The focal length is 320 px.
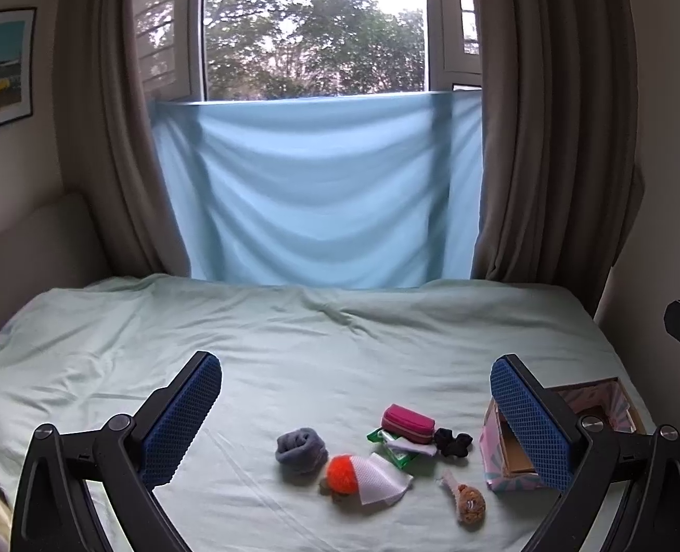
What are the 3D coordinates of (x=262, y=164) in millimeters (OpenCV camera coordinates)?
(-286, -403, 1095)

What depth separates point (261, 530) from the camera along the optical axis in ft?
1.36

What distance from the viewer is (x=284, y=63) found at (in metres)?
0.93

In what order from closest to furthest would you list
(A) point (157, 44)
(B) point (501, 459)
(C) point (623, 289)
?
(B) point (501, 459) → (C) point (623, 289) → (A) point (157, 44)

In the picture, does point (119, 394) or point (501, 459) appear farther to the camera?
point (119, 394)

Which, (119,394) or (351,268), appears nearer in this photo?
(119,394)

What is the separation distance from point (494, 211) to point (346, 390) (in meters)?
0.65

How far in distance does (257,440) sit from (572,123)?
3.889 ft

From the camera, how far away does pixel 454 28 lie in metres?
0.78

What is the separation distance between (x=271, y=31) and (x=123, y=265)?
1106 mm

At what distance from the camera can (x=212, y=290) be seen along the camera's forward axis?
1061 millimetres

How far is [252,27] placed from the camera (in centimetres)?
87.0

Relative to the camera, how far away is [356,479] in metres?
0.46

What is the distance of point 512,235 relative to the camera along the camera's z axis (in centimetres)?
86.5

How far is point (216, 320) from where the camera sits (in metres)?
0.93

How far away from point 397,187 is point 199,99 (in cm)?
83.1

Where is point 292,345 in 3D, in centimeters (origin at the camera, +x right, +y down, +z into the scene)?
(-12.8, 18.5, 83.6)

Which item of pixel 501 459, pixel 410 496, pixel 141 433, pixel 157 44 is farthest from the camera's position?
pixel 157 44

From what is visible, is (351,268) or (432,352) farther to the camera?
(351,268)

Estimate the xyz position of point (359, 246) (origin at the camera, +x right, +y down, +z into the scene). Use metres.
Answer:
(0.074, -0.111, 1.207)

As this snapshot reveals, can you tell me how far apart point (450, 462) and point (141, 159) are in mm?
1296

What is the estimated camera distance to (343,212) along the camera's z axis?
1.15 meters

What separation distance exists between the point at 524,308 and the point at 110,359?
125.1 centimetres
